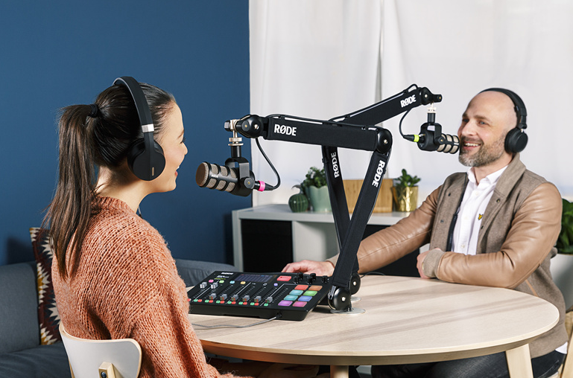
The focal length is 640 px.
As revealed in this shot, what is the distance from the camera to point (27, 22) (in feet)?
9.16

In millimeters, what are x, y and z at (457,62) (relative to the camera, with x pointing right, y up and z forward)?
(940, 694, 3590)

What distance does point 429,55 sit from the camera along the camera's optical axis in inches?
145

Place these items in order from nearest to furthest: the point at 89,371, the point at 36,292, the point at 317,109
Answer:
the point at 89,371
the point at 36,292
the point at 317,109

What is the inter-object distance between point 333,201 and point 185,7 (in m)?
2.42

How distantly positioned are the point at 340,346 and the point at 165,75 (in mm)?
2566

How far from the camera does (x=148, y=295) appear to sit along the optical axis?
3.70 feet

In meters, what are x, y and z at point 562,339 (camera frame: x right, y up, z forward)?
(0.84, -0.46, 2.00)

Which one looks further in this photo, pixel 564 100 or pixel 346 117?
pixel 564 100

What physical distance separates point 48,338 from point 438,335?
1.78 metres

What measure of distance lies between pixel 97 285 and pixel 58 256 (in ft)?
0.45

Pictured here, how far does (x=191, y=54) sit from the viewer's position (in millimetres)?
3746

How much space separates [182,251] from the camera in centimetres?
375

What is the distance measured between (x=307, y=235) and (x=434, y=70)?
3.85ft

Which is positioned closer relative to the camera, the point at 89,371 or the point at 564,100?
the point at 89,371

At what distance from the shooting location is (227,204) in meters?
4.13

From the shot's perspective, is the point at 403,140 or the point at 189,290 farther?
the point at 403,140

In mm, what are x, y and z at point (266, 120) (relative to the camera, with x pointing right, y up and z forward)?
(-41, 139, 1299)

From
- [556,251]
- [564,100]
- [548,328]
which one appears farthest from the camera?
[564,100]

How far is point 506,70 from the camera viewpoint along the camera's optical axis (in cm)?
345

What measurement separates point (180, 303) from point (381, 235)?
1362 mm

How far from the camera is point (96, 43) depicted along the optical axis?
10.3ft

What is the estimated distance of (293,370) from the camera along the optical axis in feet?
4.79
